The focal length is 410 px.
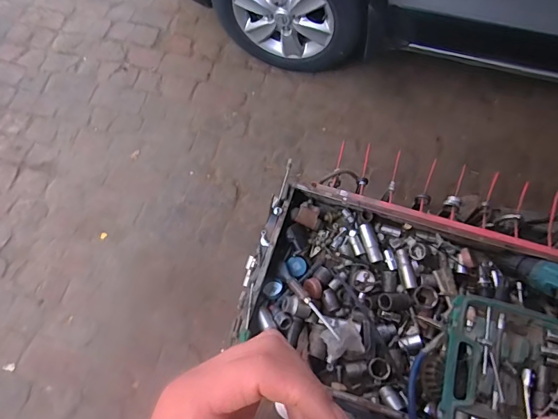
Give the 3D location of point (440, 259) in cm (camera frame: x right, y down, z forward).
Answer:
(29.5, 9.1, 75.2)

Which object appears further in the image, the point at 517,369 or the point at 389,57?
the point at 389,57

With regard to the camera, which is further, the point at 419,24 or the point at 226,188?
the point at 226,188

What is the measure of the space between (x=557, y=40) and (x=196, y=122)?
1297mm

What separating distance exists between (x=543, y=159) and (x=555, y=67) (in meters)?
0.32

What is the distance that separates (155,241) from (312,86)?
879 mm

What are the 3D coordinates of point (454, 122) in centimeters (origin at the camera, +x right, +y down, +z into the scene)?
(69.3, -34.2, 162.5)

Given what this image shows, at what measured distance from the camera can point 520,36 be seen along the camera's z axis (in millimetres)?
1335

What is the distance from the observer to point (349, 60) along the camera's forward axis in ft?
5.41

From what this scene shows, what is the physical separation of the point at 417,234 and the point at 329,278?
18.9 centimetres

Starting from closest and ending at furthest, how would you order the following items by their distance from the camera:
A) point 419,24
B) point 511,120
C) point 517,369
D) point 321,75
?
point 517,369
point 419,24
point 511,120
point 321,75

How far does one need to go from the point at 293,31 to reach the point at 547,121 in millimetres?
964

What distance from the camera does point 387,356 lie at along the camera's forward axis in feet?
2.32

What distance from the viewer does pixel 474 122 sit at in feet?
5.24

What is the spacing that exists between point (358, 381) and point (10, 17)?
2.29m

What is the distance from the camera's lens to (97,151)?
168.0 centimetres

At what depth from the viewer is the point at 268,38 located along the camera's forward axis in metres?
1.63

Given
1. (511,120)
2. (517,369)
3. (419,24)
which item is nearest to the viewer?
(517,369)

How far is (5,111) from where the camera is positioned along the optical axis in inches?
70.40

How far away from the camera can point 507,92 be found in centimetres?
150.5

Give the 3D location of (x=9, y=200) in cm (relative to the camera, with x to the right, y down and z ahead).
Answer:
(-106.9, -3.7, 163.3)

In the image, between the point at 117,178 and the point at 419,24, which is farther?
the point at 117,178

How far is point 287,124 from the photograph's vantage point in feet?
5.43
